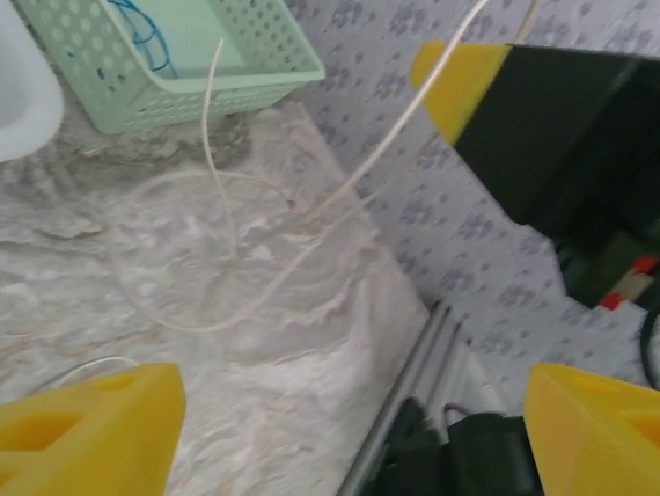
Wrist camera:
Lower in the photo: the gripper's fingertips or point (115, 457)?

Point (115, 457)

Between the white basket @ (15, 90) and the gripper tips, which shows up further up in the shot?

The white basket @ (15, 90)

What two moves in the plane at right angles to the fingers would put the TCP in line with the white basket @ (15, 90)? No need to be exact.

Left: 15 centimeters / up: 4 centimeters

